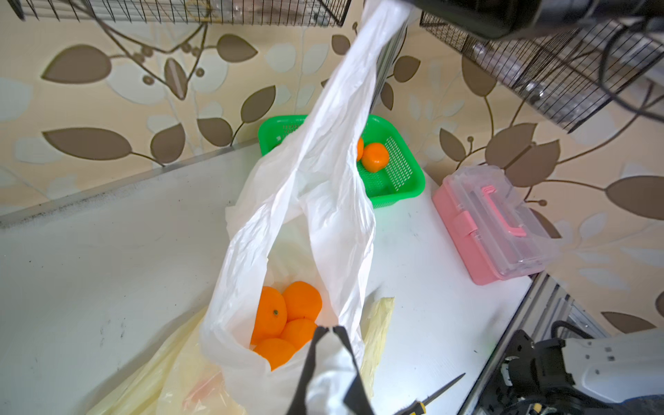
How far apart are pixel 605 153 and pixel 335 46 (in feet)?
2.090

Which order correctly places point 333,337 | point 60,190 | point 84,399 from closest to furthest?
point 333,337 < point 84,399 < point 60,190

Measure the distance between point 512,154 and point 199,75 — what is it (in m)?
0.749

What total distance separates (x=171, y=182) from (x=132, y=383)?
0.349 metres

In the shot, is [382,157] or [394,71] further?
[394,71]

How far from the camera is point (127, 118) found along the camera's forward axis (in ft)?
1.425

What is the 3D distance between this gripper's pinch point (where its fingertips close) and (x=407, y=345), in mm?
432

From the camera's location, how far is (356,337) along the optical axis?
0.182 meters

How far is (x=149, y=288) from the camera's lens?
0.399m

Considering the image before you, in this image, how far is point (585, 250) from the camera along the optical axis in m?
0.549

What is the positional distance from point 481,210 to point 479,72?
331 millimetres

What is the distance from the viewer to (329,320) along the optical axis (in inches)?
14.85

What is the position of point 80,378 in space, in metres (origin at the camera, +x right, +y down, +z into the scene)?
(-0.353, 0.226, 0.324)

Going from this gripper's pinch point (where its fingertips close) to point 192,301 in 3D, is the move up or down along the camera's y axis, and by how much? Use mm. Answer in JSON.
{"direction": "down", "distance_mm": 105}

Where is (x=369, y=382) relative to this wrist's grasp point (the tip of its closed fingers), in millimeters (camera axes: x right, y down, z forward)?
(65, 228, 296)

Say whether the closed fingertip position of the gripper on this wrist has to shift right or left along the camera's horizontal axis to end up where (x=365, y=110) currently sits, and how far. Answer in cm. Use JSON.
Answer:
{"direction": "right", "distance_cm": 2.4}

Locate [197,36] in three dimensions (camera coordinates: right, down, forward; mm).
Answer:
(-239, -285, 412)

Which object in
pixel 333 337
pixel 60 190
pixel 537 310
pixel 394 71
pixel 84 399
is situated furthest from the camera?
pixel 394 71

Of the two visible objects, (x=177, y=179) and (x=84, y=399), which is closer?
(x=84, y=399)

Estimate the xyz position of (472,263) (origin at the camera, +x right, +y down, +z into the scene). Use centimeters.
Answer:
(33.6, 12.7, 55.1)

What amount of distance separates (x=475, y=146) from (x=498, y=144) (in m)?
0.057

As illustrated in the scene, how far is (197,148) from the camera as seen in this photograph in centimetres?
56.7

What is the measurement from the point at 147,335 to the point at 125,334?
0.032 m

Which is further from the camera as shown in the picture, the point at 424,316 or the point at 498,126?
the point at 498,126

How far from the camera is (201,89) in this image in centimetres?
48.0

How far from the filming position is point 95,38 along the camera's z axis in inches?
13.34

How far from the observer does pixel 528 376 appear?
1.351 feet
